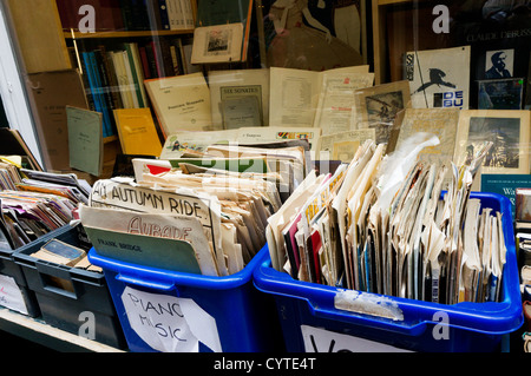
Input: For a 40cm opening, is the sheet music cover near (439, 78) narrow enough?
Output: Yes
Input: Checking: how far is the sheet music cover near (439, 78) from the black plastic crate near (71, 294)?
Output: My estimate is 112cm.
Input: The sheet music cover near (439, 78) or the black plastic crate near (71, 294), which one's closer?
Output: It looks like the black plastic crate is nearer.
